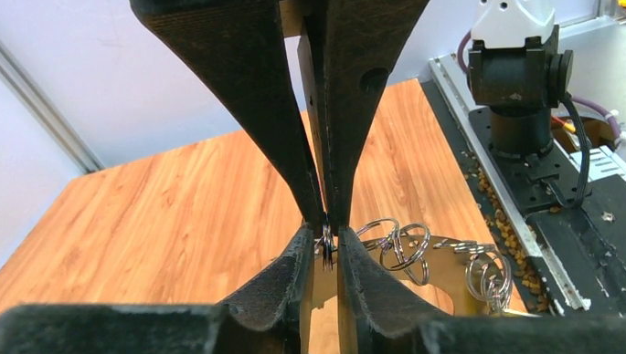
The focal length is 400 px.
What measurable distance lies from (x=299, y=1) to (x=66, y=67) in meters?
0.797

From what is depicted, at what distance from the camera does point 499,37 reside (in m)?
0.351

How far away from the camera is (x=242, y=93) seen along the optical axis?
9.1 cm

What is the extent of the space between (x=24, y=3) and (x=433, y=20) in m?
0.685

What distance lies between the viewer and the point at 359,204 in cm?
47.8

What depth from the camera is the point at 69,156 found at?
32.71 inches

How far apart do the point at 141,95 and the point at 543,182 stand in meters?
0.699

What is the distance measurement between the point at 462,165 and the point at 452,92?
169 mm

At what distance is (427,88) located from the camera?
67.2 centimetres

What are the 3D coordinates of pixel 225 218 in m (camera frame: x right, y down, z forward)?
(-0.119, 0.057, 0.543)

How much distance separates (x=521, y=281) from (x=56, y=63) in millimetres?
821

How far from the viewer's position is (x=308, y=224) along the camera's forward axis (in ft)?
0.477

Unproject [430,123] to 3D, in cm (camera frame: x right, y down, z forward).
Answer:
(16.9, -7.6, 56.0)

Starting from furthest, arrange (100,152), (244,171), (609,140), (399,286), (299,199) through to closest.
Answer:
(100,152) > (244,171) > (609,140) > (299,199) > (399,286)

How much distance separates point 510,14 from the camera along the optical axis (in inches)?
13.24

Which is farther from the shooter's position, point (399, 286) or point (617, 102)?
point (617, 102)

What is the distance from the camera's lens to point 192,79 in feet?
2.470

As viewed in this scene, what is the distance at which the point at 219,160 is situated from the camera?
676 millimetres

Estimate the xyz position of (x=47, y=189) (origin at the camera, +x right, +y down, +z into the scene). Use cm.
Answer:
(-50.0, 2.4, 76.0)

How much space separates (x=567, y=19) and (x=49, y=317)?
2.665ft

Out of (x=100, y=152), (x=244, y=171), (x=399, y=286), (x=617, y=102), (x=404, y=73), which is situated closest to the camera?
(x=399, y=286)

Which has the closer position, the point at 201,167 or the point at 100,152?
the point at 201,167

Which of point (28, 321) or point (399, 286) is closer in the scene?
point (28, 321)
